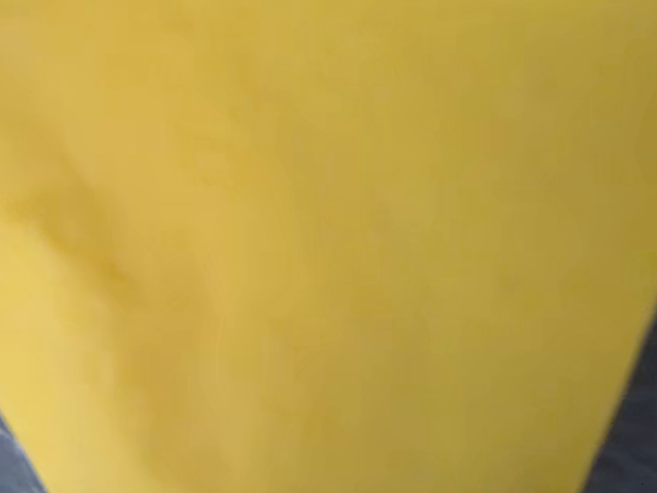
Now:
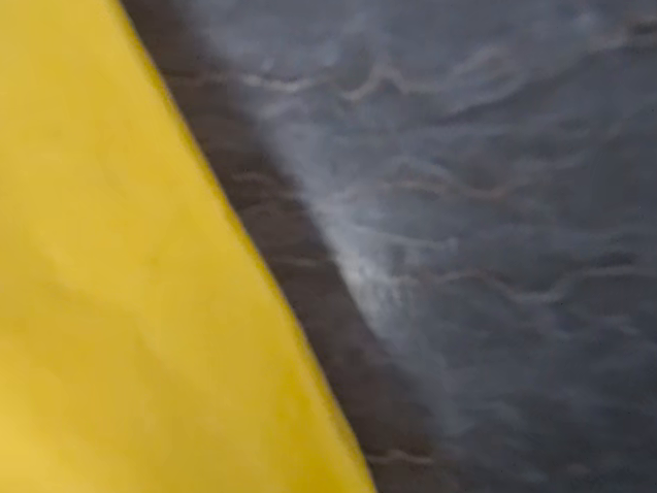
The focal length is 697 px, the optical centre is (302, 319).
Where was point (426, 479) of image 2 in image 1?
out of view
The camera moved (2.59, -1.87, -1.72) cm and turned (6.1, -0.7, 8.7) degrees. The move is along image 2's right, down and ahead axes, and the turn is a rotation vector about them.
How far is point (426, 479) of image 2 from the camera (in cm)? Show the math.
Match in image 1: out of view, so can't triangulate
Depth: about 8.6 cm
